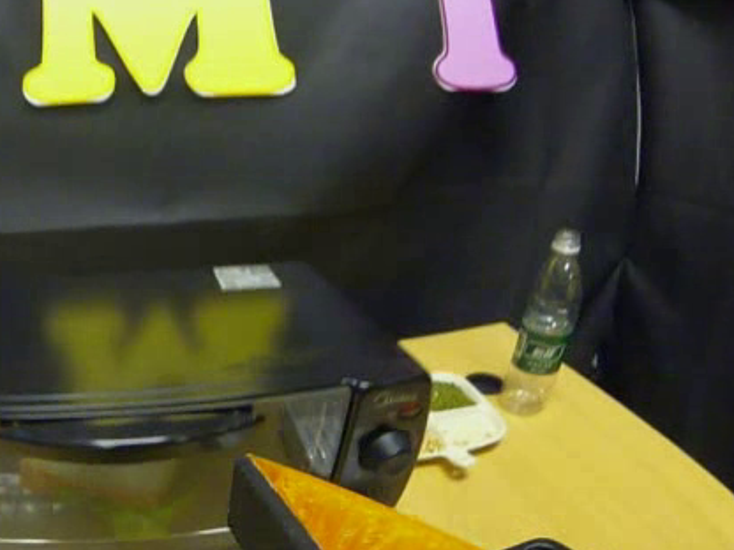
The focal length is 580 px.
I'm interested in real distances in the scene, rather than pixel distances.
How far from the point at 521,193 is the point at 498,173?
0.209ft

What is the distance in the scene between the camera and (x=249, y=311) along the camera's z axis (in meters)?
0.362

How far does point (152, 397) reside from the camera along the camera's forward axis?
0.248 meters

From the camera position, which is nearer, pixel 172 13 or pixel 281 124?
pixel 172 13

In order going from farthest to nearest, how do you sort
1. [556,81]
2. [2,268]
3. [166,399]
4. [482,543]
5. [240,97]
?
[556,81], [240,97], [2,268], [482,543], [166,399]

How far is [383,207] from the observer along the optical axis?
2.371ft

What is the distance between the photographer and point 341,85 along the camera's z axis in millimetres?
646

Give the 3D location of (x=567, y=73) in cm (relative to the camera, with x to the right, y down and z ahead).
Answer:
(36.4, -34.1, 83.7)

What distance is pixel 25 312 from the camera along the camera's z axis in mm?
318

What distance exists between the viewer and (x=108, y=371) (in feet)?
0.877

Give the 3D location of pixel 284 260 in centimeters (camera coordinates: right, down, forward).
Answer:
(-9.9, -2.1, 67.4)

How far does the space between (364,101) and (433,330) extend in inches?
15.10

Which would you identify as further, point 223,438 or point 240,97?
point 240,97

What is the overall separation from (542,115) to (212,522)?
772mm

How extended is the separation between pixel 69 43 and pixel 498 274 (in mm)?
700

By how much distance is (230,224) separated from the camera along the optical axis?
24.65 inches

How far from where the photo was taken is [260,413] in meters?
0.269

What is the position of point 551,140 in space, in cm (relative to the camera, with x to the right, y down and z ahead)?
(31.3, -22.1, 85.0)

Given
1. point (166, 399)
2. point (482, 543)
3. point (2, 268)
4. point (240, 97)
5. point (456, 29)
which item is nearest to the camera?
point (166, 399)

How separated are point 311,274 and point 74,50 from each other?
1.226 feet

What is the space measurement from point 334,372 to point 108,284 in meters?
0.199

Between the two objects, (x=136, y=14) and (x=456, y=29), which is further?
(x=456, y=29)

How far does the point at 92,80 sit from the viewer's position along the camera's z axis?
1.672 feet
